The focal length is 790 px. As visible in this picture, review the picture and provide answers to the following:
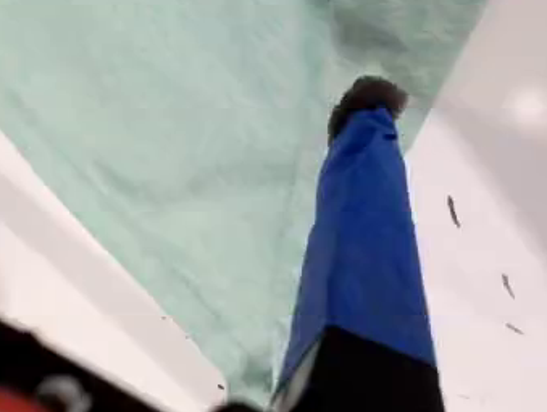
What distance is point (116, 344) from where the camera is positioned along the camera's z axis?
16.37 inches

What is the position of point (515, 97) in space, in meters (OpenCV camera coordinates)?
(0.068, -0.031, 0.218)

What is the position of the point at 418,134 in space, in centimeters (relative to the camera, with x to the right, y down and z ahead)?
(4.5, -2.2, 24.4)

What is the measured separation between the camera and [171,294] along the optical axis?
14.55 inches

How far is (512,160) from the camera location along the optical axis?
22.9 centimetres

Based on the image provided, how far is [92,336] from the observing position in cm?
42.5

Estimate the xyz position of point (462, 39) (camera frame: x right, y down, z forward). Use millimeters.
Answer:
(53, -47, 217)

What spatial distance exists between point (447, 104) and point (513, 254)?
54mm

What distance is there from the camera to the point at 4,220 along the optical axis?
42.1 centimetres

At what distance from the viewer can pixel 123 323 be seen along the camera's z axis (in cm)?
40.3

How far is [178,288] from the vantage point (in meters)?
0.364

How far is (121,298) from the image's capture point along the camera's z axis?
393mm

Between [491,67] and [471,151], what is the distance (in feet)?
0.095

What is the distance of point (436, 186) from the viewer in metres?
0.252

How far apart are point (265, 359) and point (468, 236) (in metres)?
0.133
